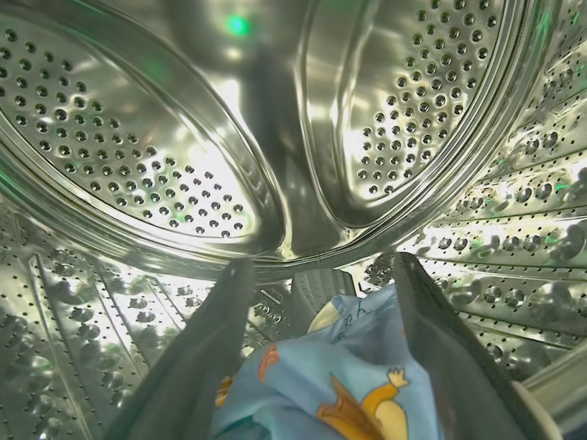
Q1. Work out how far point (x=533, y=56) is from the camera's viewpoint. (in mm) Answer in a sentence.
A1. The distance from the camera to point (x=533, y=56) comes out to 274 millimetres.

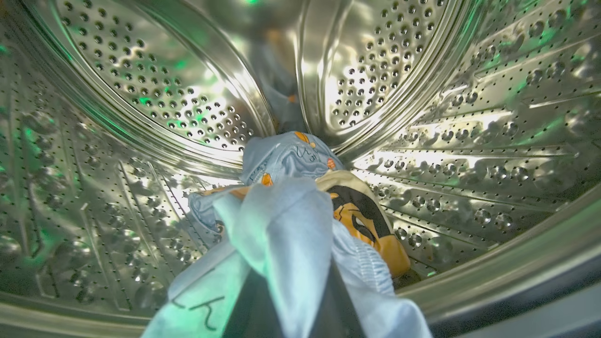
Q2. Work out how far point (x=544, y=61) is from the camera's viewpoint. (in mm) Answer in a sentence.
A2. The distance from the camera to point (x=544, y=61) comes out to 198 millimetres.

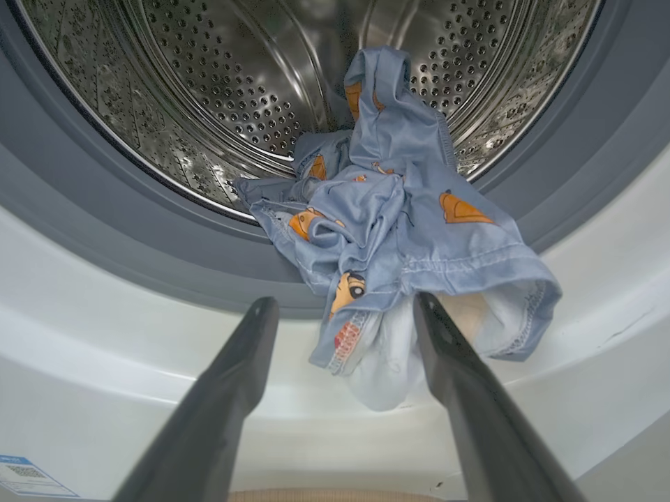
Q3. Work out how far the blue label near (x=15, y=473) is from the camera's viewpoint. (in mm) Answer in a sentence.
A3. The distance from the camera to the blue label near (x=15, y=473) comes out to 301 millimetres.

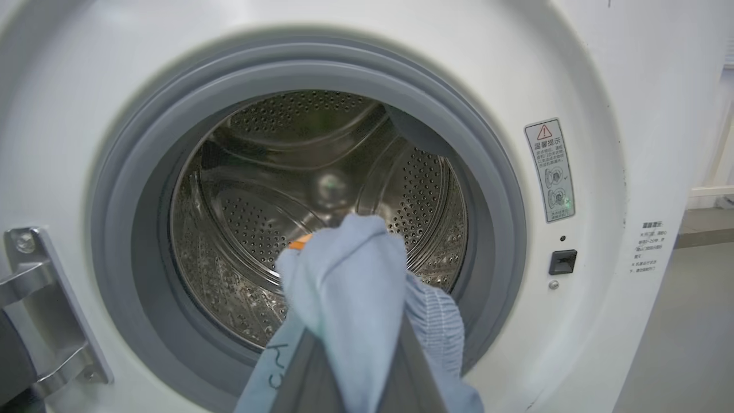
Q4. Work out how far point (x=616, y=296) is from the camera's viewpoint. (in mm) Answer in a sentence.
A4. The distance from the camera to point (x=616, y=296) comes out to 232 millimetres.

